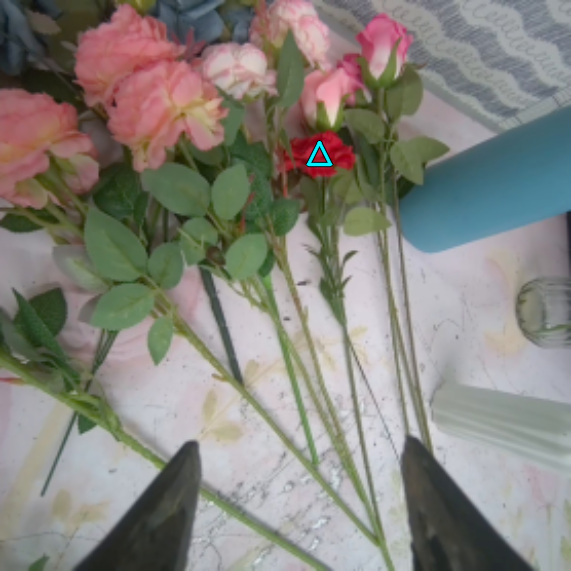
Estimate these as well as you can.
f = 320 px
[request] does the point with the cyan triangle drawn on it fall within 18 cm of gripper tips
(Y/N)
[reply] N
